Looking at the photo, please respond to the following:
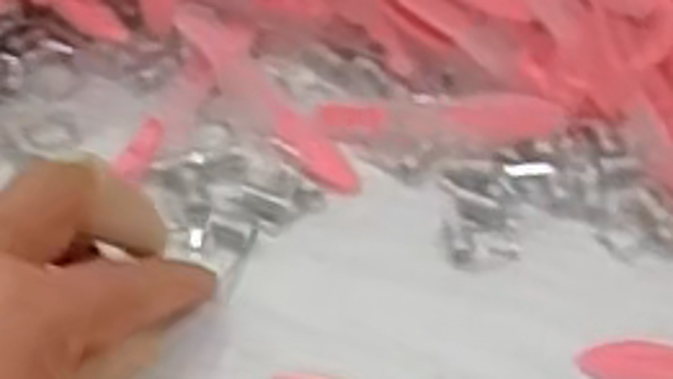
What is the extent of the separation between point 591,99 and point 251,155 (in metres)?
0.111

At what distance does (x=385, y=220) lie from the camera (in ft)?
1.490

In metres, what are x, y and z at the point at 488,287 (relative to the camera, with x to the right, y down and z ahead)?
(0.046, 0.029, 0.444)

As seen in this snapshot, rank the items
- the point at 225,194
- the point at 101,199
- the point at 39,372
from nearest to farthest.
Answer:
the point at 39,372 → the point at 101,199 → the point at 225,194

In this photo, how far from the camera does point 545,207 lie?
0.465 metres

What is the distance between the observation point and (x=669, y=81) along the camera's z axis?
1.558ft

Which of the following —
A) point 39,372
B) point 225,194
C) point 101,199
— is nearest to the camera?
point 39,372

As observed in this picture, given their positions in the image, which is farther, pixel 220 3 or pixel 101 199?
pixel 220 3

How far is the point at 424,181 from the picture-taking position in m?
0.464

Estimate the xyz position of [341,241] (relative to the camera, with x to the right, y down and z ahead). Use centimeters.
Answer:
(0.2, 1.6, 44.9)

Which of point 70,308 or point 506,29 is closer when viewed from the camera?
point 70,308

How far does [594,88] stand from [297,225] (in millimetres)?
106

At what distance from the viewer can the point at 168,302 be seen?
40.7 cm

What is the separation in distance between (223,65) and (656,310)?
15.7 cm

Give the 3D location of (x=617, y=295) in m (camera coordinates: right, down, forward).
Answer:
(0.085, 0.032, 0.446)

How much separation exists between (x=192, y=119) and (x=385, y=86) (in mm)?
65

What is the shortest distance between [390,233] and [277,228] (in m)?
0.035

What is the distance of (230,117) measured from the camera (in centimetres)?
47.5

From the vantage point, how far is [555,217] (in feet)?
1.516

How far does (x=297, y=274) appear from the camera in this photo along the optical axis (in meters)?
0.440

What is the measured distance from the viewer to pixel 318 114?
1.552ft

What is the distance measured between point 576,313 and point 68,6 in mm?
190
